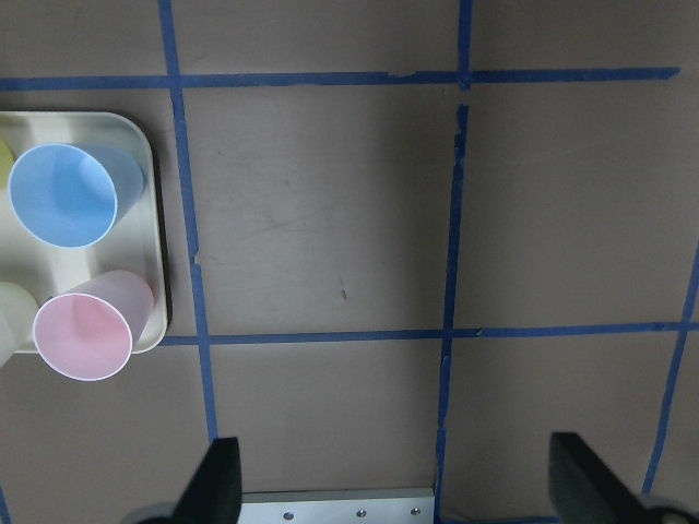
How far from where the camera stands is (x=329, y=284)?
484 millimetres

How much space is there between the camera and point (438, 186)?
1.496 ft

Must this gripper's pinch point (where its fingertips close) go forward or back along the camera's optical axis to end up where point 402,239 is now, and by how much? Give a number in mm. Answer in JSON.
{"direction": "forward", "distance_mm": 311}

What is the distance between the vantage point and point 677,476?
22.69 inches

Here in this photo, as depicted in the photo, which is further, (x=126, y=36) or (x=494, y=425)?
(x=494, y=425)

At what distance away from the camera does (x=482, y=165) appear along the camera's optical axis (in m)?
0.451

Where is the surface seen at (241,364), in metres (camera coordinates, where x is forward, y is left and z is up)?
(0.509, 0.111, -0.101)

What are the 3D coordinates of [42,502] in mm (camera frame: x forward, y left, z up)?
(557, 344, -264)

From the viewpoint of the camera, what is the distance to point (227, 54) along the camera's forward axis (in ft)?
1.353

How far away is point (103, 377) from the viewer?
0.410 metres

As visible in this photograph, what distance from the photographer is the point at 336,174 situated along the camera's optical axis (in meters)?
0.449

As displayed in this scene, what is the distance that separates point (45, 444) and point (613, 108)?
0.646m

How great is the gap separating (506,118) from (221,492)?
39.8 cm

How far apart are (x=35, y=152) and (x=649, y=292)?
545 mm

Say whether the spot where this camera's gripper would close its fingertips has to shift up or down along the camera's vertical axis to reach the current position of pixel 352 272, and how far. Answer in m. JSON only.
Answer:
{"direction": "up", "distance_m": 0.050}

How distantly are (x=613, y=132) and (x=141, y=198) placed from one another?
1.371 feet

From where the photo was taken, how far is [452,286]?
19.25 inches

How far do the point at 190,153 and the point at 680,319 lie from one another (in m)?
0.500

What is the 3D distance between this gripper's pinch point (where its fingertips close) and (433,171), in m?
0.328

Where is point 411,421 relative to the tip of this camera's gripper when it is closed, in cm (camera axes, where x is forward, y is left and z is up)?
(37.9, -5.0, -11.1)

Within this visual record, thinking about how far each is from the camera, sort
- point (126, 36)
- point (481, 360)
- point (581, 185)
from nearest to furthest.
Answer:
point (126, 36) → point (581, 185) → point (481, 360)

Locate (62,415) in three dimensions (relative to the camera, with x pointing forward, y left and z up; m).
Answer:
(0.521, 0.299, -0.156)

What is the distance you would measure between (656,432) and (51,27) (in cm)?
70.2

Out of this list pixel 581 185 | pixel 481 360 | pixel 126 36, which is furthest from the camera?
pixel 481 360

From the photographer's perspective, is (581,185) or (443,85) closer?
(443,85)

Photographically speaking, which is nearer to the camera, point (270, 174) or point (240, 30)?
point (240, 30)

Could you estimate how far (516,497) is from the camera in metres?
0.578
